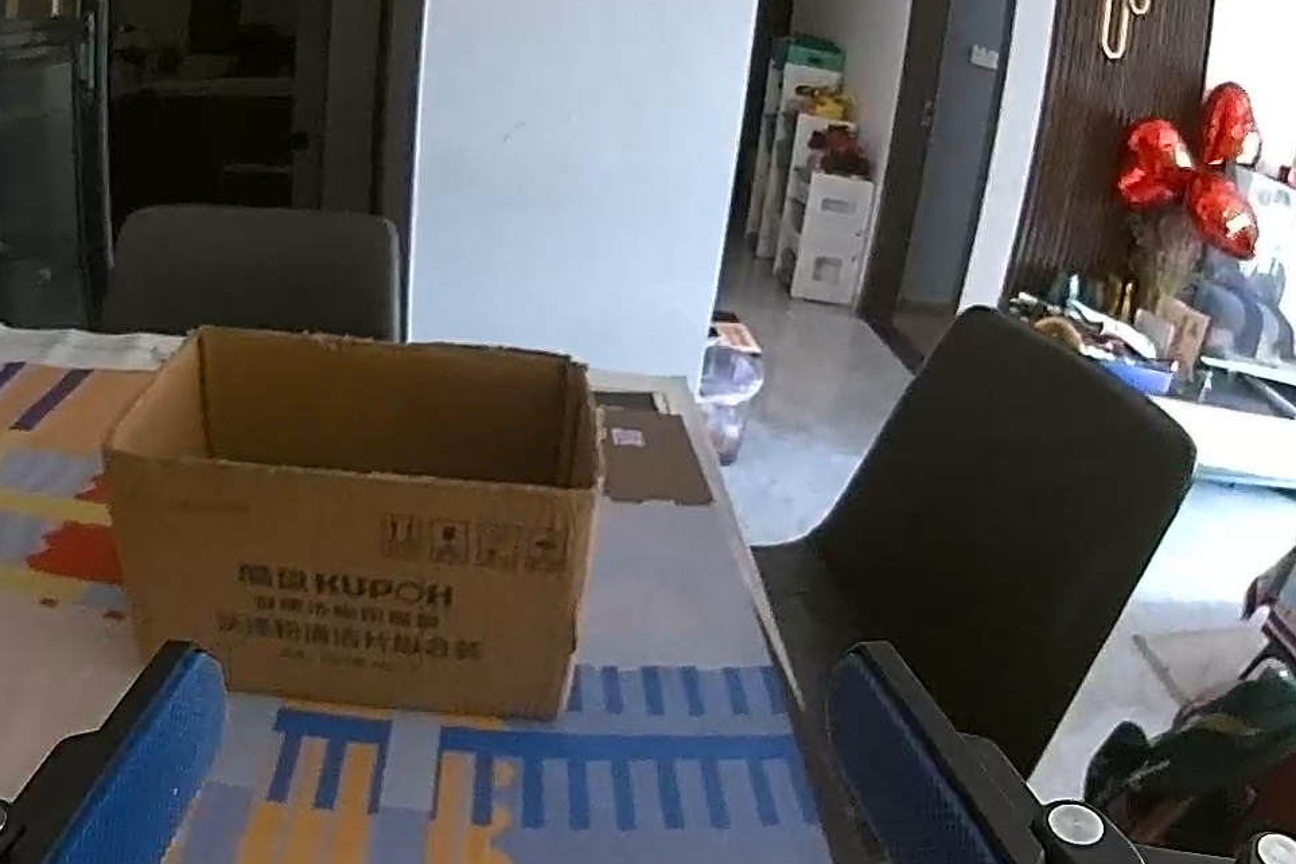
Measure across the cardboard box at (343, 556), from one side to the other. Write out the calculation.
Actual size ≈ 20.7 cm
Edges: (331, 705), (363, 339)
Size in pixels = √((363 − 331)² + (705 − 339)²) = 367 px
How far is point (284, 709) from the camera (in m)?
0.407
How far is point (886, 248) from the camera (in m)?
3.415
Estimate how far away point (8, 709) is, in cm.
36.9
